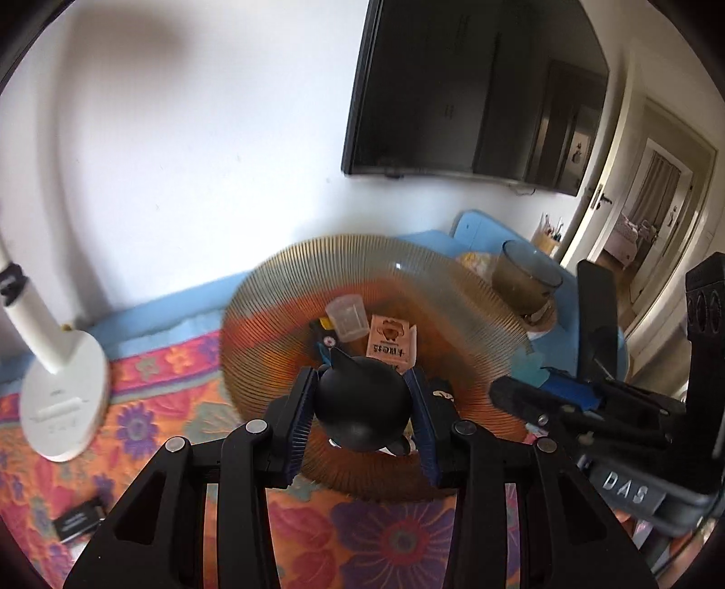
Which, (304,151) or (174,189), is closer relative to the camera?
(174,189)

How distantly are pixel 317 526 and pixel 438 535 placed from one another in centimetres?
9.3

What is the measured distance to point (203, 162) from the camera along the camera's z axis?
23.4cm

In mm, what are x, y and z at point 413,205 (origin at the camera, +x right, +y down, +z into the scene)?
(96, -172, 463)

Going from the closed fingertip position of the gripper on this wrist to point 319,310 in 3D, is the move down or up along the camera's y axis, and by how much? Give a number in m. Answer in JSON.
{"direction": "up", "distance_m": 0.027}

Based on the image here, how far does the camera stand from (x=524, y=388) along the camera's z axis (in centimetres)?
11.8

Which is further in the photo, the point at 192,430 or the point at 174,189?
the point at 174,189

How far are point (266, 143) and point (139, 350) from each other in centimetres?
26.4

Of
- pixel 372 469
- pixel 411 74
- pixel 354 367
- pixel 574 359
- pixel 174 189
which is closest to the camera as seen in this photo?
pixel 354 367

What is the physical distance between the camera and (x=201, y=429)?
0.190 meters

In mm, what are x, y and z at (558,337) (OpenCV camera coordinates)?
(314, 55, 355)

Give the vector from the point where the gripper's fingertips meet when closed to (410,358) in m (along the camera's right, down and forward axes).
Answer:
(0.050, 0.019, 0.133)

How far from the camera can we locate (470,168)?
0.326 m

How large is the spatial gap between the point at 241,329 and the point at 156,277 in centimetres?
17.6

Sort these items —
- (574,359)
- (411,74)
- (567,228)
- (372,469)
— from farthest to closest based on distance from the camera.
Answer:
(567,228) → (574,359) → (411,74) → (372,469)

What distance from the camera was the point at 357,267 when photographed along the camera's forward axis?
31.3 centimetres

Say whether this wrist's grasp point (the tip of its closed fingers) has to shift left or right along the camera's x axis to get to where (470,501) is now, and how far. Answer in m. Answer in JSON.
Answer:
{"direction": "right", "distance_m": 0.024}

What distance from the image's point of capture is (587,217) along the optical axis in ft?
3.802

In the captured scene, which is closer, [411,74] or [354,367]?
[354,367]

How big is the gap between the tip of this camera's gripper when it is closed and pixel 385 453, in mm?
103

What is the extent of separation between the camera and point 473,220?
48.9cm

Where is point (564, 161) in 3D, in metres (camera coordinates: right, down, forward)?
(0.524, -0.360, 0.498)

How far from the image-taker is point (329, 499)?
6.69 inches

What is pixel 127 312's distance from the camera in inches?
10.41

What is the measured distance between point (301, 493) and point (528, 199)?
3.038ft

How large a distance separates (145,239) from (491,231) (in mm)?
539

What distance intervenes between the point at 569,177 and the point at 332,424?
34.96 inches
